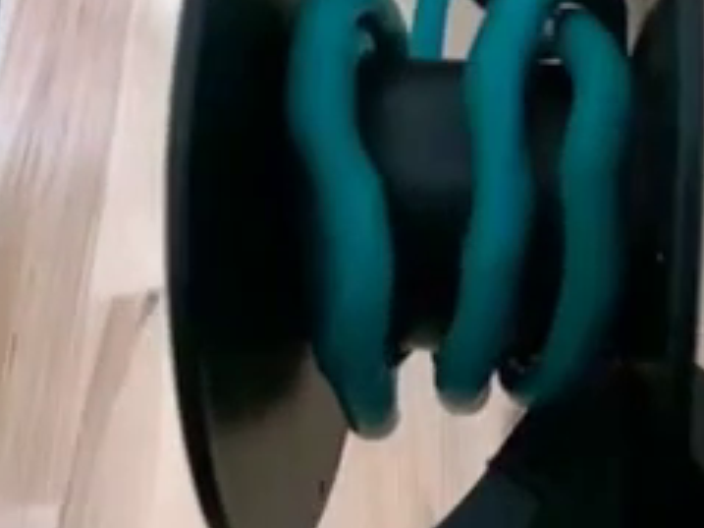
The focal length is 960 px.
which is deeper the spot at pixel x=487, y=110 or the spot at pixel x=104, y=10
Answer: the spot at pixel x=104, y=10
In this picture, how far from the camera is the spot at pixel x=340, y=140 in m?
Answer: 0.098 meters
Camera-to-spot at pixel x=86, y=33 range in m?
Answer: 0.442 meters
What's the z-distance of the spot at pixel x=375, y=269 from the camera in m?
Answer: 0.095 meters
Tell me the distance from the camera to the spot at pixel x=413, y=393. Use m.
Answer: 0.284 meters
What's the 3D distance the spot at pixel x=487, y=110 to the spot at pixel x=375, y=269 in m?
Answer: 0.019 meters
